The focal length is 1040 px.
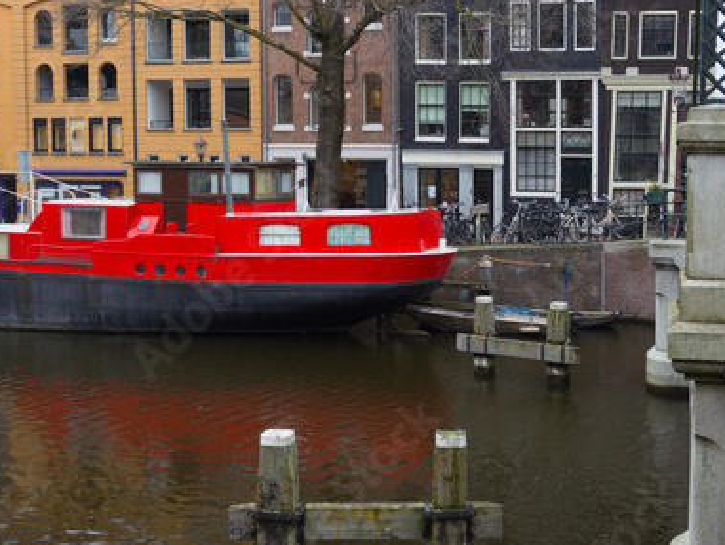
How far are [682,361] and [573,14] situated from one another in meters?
29.7

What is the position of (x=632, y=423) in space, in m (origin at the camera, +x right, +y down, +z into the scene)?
(4.37, 2.44, 16.52)

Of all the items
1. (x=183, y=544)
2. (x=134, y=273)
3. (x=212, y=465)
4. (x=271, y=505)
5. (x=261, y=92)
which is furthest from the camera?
(x=261, y=92)

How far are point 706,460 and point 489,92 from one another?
29.4 metres

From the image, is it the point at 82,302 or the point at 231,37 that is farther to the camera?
the point at 231,37

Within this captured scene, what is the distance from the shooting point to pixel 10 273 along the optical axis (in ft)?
84.5

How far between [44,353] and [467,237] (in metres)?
14.9

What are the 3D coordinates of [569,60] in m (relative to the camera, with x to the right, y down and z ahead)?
(7.32, -7.46, 36.02)

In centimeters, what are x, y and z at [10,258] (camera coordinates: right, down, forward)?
(-852, -35, 2576)

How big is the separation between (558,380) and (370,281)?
543 centimetres

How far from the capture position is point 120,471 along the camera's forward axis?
14.7 metres

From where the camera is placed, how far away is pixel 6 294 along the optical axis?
25885 mm

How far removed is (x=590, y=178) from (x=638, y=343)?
14618mm

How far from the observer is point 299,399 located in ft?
61.7

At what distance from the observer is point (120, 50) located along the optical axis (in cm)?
4230

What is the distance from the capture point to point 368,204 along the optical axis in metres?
38.4

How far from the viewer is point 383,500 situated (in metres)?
13.2

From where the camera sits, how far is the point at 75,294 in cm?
2517

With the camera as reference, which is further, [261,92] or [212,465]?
[261,92]

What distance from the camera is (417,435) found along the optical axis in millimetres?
16326

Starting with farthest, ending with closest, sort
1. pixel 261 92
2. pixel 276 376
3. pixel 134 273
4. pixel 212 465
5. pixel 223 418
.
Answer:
1. pixel 261 92
2. pixel 134 273
3. pixel 276 376
4. pixel 223 418
5. pixel 212 465

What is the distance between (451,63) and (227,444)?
24103 millimetres

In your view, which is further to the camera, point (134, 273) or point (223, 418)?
point (134, 273)
